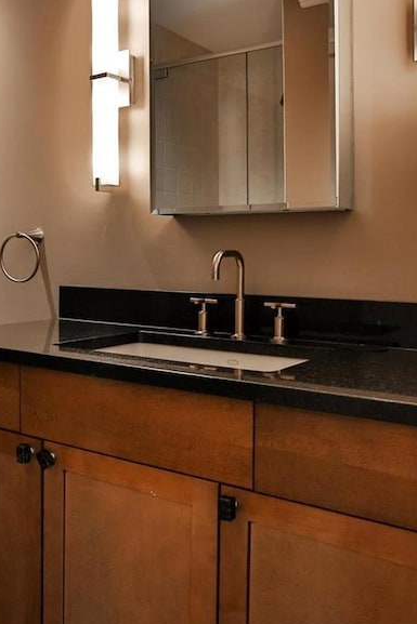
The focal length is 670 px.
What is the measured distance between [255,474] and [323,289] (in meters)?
0.66

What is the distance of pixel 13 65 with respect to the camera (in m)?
2.31

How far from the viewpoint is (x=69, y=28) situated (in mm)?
2148

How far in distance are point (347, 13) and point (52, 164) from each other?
106cm

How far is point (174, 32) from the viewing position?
1866 mm

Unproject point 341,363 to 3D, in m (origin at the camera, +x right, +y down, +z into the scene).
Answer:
(0.26, 0.10, 1.33)

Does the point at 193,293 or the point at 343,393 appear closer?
the point at 343,393

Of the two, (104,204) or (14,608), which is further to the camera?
(104,204)

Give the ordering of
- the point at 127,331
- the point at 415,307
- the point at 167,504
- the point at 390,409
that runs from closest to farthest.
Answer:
the point at 390,409 → the point at 167,504 → the point at 415,307 → the point at 127,331

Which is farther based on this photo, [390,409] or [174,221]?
[174,221]

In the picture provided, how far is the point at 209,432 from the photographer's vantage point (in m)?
1.20

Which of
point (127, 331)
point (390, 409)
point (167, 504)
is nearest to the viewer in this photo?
point (390, 409)

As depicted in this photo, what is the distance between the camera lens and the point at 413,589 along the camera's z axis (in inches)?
39.2

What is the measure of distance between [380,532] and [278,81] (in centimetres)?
112

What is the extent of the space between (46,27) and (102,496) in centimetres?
160

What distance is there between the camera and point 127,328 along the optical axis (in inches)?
77.8

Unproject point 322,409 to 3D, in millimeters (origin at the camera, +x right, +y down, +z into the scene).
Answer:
(176, 152, 1050)

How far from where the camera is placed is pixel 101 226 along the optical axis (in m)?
2.09

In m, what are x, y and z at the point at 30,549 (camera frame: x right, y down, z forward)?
(-0.40, 0.54, 1.49)

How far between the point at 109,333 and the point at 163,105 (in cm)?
66

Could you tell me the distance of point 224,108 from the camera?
1.78m

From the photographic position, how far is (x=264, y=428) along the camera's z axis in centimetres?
113

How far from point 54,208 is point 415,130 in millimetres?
1180
